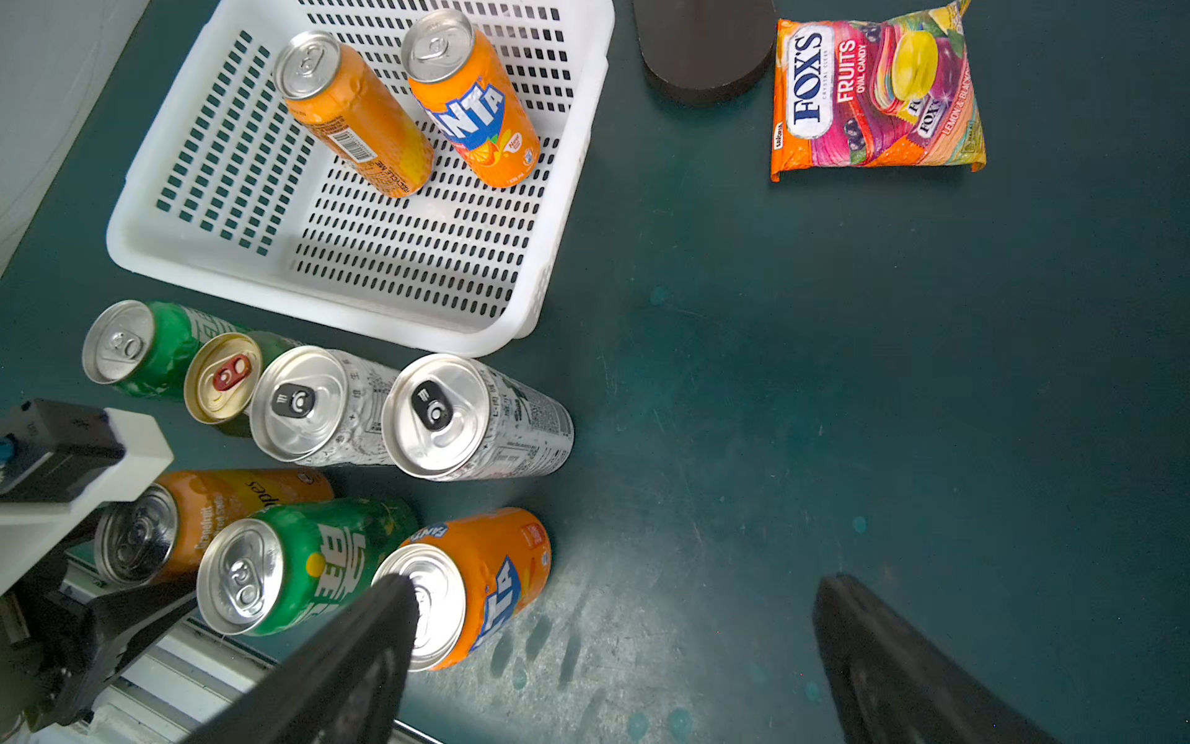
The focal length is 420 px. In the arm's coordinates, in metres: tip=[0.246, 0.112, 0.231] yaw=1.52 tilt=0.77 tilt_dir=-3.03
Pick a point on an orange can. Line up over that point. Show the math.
Orange can: pixel (473, 564)
Spot straight below the gripper: (655, 531)
Offset right in the image ≈ -0.089 m
Offset up in the image ≈ -0.010 m
Image right, in the arm's axes = (cos(yaw), sin(yaw)) = (cos(1.52), sin(1.52)) = (0.051, 0.999)
Image up, in the arm's axes = (-sin(yaw), cos(yaw)) = (-0.999, 0.051)
Move = offset right · image right + offset up · image up = -0.089 · (0.051, 0.999) + (-0.010) · (-0.999, 0.051) = (0.005, -0.089) m
New position = tip + move = (0.246, 0.112) + (0.005, -0.089) = (0.251, 0.023) m
Distance to move = √(0.005² + (-0.089)²) = 0.089 m
Already lined up (within 0.02 m)? 0.089 ≥ 0.02, so no
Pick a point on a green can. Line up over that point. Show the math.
Green can: pixel (291, 562)
Spot straight below the gripper: (655, 531)
Offset right in the image ≈ -0.194 m
Offset up in the image ≈ -0.012 m
Image right, in the arm's axes = (cos(yaw), sin(yaw)) = (cos(1.52), sin(1.52)) = (0.051, 0.999)
Image up, in the arm's axes = (-sin(yaw), cos(yaw)) = (-0.999, 0.051)
Move = offset right · image right + offset up · image up = -0.194 · (0.051, 0.999) + (-0.012) · (-0.999, 0.051) = (0.002, -0.194) m
New position = tip + move = (0.246, 0.112) + (0.002, -0.194) = (0.248, -0.082) m
Distance to move = √(0.002² + (-0.194)²) = 0.194 m
Already lined up (within 0.02 m)? 0.194 ≥ 0.02, so no
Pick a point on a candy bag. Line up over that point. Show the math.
Candy bag: pixel (874, 99)
Spot straight below the gripper: (655, 531)
Offset right in the image ≈ 0.178 m
Offset up in the image ≈ 0.298 m
Image right, in the arm's axes = (cos(yaw), sin(yaw)) = (cos(1.52), sin(1.52)) = (0.051, 0.999)
Image up, in the arm's axes = (-sin(yaw), cos(yaw)) = (-0.999, 0.051)
Move = offset right · image right + offset up · image up = 0.178 · (0.051, 0.999) + 0.298 · (-0.999, 0.051) = (-0.289, 0.193) m
New position = tip + move = (0.246, 0.112) + (-0.289, 0.193) = (-0.043, 0.305) m
Distance to move = √((-0.289)² + 0.193²) = 0.348 m
Already lined up (within 0.02 m)? 0.348 ≥ 0.02, so no
